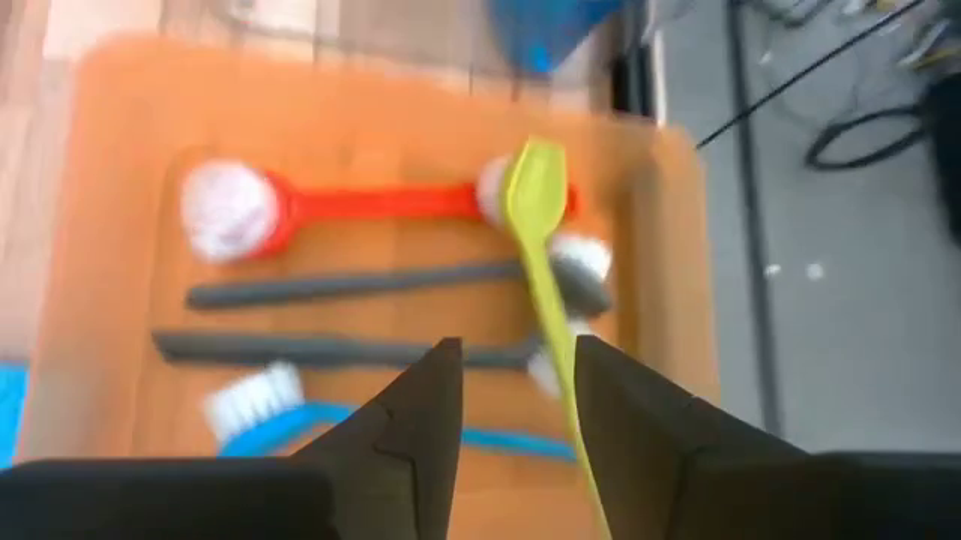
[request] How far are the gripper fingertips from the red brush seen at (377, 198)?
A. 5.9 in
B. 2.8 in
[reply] A. 5.9 in
